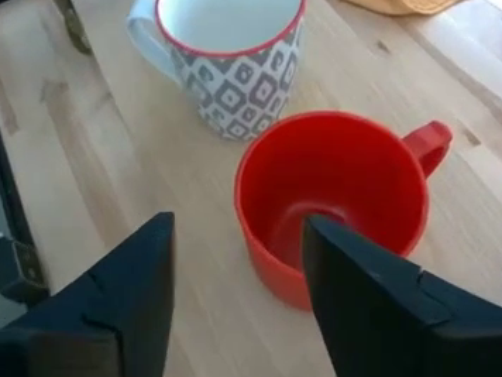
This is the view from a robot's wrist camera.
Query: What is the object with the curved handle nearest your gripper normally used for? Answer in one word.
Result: Drinking
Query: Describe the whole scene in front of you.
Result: My dark gripper fingers are reaching toward a plain red mug on a light wooden surface. Behind it is another mug with a grey and white diamond pattern, a red rim and a pale handle. Part of a tan object is visible at the top edge.
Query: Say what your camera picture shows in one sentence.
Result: Two mugs, one plain red and one patterned, sit on a wooden surface with my gripper's dark fingers close to the red one.
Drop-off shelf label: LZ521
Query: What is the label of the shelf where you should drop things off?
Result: The drop-off shelf label is LZ521.
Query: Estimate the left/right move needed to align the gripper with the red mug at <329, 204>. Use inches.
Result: right by 2.5
